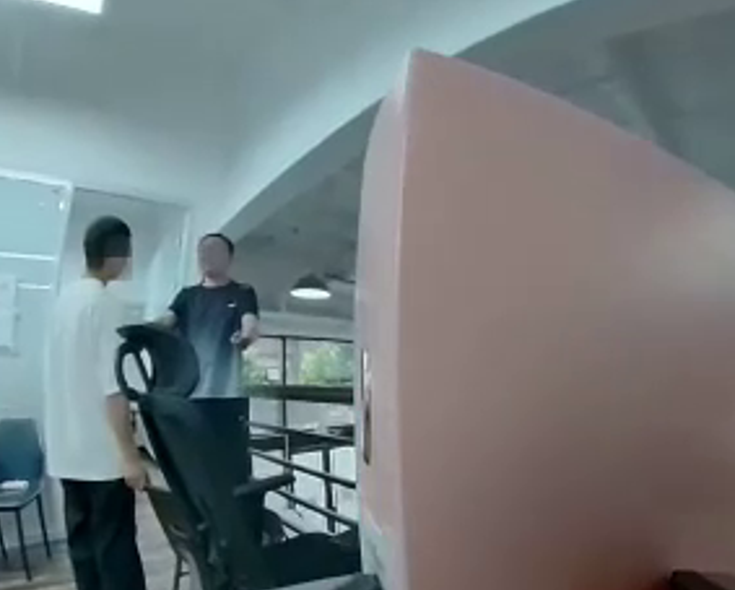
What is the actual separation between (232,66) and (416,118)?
3819 millimetres

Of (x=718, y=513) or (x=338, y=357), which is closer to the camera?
(x=718, y=513)

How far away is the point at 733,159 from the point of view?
9.932 feet

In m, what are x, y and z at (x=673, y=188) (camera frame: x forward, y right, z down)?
(0.081, 0.074, -0.032)

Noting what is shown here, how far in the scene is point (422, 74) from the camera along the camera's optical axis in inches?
3.04

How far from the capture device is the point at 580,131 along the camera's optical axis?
79mm

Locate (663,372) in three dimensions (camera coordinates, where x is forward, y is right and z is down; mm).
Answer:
(69, 65, 15)

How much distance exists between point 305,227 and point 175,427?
5053 mm

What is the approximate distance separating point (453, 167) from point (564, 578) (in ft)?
0.270

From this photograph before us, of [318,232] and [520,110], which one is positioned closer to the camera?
[520,110]

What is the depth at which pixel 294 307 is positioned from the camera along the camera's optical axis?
621.2 cm

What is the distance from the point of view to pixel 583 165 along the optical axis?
0.077 m

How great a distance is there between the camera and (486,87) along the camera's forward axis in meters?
0.077

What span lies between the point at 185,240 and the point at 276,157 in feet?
3.875

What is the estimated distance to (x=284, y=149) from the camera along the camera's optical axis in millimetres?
2430

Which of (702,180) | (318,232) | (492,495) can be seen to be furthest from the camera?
(318,232)

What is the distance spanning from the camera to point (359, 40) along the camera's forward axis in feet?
6.691

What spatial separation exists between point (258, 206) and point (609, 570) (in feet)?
9.547

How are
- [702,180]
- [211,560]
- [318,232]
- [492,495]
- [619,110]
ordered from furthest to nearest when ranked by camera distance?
[318,232] > [619,110] > [211,560] > [702,180] > [492,495]

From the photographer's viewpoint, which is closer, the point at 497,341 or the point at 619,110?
the point at 497,341

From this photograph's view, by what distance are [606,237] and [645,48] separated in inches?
140.04

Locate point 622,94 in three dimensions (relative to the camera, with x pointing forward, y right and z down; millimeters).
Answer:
(2902, 2045, -1913)

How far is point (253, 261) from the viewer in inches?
226.78
